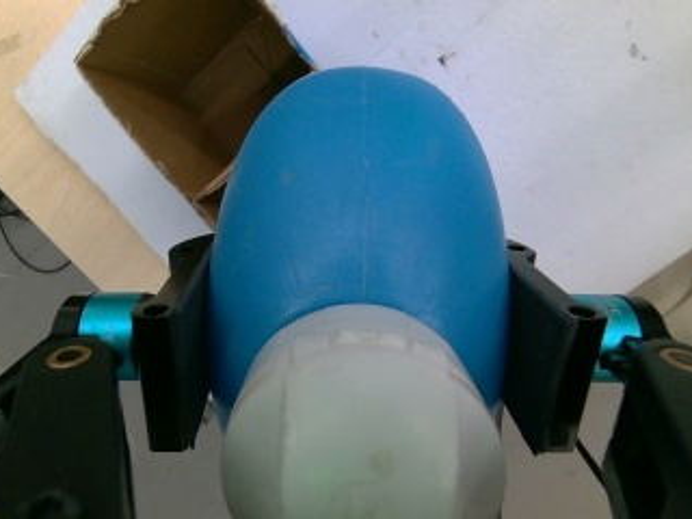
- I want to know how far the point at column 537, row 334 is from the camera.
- 8.7 cm
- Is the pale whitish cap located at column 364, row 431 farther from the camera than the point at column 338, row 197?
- no
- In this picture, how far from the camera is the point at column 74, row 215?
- 45.2 cm
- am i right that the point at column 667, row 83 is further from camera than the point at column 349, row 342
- yes
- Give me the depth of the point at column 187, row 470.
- 125.1 cm
